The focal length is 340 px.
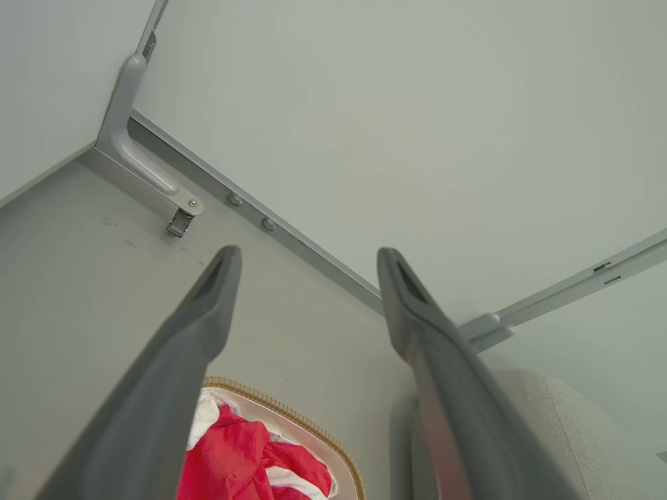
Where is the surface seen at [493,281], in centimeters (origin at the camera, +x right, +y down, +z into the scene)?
(36.8, 7.2, 82.2)

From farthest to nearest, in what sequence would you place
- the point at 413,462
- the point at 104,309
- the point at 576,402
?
the point at 413,462 > the point at 576,402 > the point at 104,309

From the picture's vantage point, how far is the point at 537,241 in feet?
2.42

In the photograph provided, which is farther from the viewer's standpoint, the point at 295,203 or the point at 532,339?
the point at 532,339

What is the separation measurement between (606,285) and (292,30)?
0.84 m

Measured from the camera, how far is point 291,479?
0.41 metres

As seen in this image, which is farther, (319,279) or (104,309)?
(319,279)

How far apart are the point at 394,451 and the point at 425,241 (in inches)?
17.62

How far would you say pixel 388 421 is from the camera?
2.511ft

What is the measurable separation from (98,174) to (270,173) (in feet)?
1.07

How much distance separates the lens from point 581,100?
549 millimetres

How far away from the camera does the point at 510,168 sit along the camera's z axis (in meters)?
0.64

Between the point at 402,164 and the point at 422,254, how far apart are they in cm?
23.1

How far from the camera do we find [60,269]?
46.0 cm

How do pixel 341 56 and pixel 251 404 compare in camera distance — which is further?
pixel 341 56

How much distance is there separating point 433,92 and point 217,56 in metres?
0.36

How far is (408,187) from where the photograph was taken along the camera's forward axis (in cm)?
68.1

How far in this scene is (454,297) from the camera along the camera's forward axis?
868 mm

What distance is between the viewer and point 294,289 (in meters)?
0.78

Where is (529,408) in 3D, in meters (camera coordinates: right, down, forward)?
(0.318, 0.259, 0.584)

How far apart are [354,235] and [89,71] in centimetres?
55.8

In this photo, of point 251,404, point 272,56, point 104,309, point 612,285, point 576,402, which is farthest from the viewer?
point 612,285

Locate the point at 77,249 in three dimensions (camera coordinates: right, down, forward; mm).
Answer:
(-402, 0, 491)
